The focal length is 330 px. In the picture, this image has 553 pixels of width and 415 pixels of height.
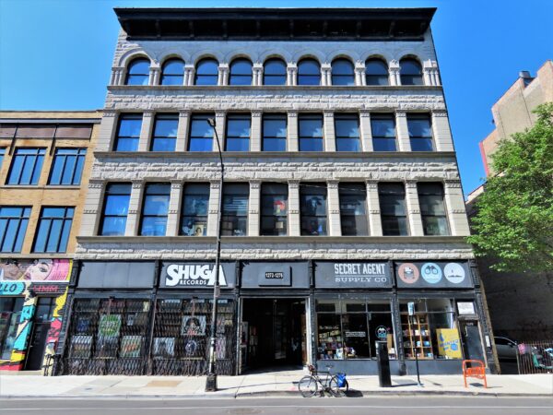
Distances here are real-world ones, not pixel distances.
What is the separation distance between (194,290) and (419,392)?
10.0m

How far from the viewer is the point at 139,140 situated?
720 inches

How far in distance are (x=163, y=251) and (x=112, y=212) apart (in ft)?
12.3

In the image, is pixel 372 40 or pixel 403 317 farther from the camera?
pixel 372 40

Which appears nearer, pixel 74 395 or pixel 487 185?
pixel 74 395

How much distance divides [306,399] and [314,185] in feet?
33.4

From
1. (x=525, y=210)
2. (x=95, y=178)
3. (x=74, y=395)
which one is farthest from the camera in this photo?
(x=95, y=178)

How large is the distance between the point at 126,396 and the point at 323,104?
16479 millimetres

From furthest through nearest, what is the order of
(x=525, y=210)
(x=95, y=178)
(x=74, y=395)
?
(x=95, y=178) > (x=525, y=210) > (x=74, y=395)

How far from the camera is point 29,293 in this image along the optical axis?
16.6 meters

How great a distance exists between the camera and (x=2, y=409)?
925 cm

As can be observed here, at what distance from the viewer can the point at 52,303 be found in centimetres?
1662

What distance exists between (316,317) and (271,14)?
17655mm

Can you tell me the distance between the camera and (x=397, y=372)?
14.5 m

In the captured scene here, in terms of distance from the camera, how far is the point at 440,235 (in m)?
16.5

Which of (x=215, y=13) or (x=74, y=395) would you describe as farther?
(x=215, y=13)

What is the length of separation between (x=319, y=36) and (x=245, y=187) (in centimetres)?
1102

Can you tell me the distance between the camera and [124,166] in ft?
58.0

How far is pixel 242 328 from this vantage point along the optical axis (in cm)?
1577

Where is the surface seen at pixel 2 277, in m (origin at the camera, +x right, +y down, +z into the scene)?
(-14.05, 3.57, 16.84)

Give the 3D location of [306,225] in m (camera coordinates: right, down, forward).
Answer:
(1.54, 0.93, 16.94)

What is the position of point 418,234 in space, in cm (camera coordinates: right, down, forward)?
(715, 137, 1650)

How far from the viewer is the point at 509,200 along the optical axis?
1599cm
